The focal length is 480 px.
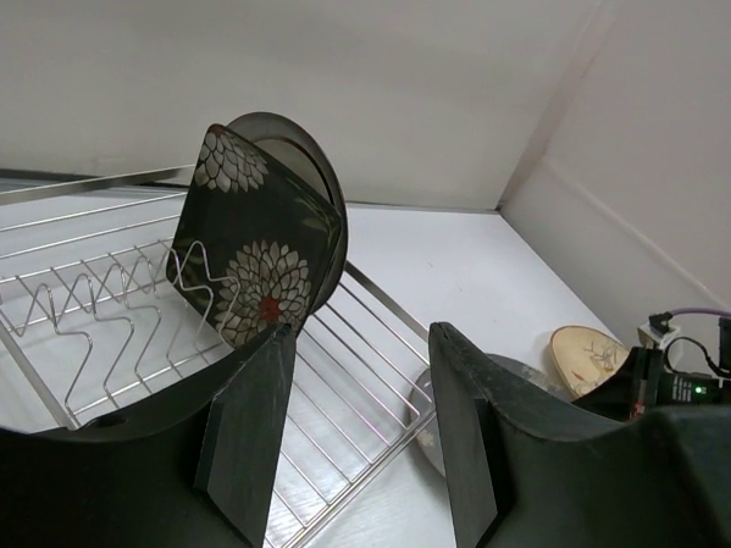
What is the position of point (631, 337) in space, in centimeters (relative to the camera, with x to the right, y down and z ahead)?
(48.6, 11.6, 85.3)

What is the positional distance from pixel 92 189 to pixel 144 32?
20.3cm

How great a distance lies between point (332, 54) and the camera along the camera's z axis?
69.3 centimetres

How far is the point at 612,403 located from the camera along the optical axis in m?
0.525

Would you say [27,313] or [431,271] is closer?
[27,313]

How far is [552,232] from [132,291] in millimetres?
805

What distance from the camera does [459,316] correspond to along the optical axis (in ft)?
2.330

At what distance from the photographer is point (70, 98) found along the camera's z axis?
1.933ft

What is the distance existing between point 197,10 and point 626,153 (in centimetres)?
73.4

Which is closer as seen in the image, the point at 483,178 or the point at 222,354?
the point at 222,354

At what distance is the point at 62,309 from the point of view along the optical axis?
477 millimetres

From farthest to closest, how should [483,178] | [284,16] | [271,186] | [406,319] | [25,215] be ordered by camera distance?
[483,178], [284,16], [25,215], [406,319], [271,186]

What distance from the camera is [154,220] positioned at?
627mm

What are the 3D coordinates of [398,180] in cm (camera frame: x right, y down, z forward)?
(6.4, -18.0, 91.8)

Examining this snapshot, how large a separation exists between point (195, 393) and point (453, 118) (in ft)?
2.840

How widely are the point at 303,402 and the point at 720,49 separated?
2.618 feet

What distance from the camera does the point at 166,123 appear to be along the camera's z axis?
2.164ft

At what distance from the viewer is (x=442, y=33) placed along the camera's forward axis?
0.747 m

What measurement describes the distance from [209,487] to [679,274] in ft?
2.940

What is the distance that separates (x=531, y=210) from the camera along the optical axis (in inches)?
40.76

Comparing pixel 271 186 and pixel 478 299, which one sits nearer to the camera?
pixel 271 186

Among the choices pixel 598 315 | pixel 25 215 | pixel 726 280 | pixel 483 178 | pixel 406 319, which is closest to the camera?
pixel 406 319

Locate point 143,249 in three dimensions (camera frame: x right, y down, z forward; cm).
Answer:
(-26.8, -3.0, 58.1)
